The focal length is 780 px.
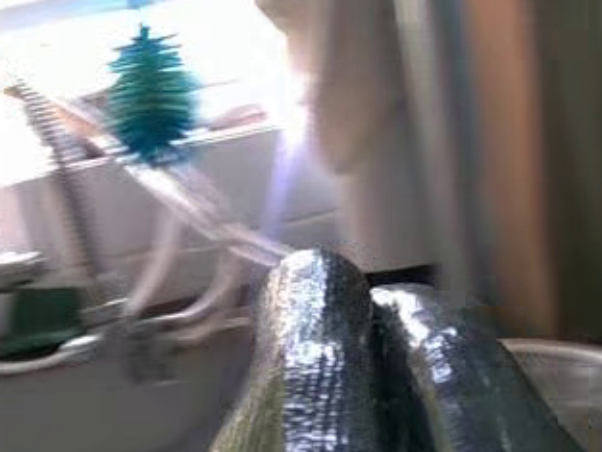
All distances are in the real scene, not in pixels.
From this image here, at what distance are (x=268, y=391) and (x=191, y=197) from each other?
48.0cm

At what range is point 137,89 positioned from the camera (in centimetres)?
47.2

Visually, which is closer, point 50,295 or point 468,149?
point 468,149

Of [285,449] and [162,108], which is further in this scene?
[162,108]

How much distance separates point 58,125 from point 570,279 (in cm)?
31.0

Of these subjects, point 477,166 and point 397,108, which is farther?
point 397,108

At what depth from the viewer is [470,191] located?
0.408m

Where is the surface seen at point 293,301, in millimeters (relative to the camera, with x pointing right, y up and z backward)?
(-1, -8, -84)

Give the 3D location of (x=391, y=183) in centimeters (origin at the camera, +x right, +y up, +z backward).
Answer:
(5.7, 2.8, -50.7)

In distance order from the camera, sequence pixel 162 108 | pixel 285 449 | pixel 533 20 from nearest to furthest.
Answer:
1. pixel 285 449
2. pixel 533 20
3. pixel 162 108

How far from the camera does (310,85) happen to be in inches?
19.49

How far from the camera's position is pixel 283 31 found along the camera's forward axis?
0.529 m

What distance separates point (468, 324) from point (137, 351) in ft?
1.340

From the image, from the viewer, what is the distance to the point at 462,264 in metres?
0.421

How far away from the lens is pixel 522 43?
384mm

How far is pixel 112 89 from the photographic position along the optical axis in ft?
1.562

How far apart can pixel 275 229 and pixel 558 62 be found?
11.08 inches

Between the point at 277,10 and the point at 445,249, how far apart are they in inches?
7.83

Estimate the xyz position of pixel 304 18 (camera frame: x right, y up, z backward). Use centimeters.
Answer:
(0.1, 13.4, -50.8)

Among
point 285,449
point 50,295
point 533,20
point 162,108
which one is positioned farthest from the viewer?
point 50,295

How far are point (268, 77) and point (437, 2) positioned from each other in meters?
0.287

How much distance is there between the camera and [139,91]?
1.549 ft

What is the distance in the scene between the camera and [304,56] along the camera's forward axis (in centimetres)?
54.1
